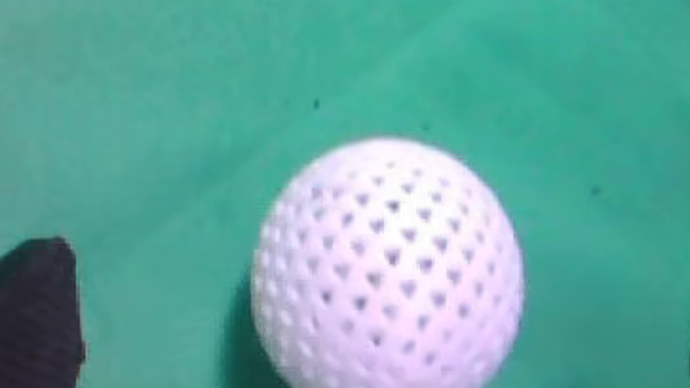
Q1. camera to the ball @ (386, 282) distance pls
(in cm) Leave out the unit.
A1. 12.5

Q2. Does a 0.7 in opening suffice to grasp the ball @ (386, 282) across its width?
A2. no

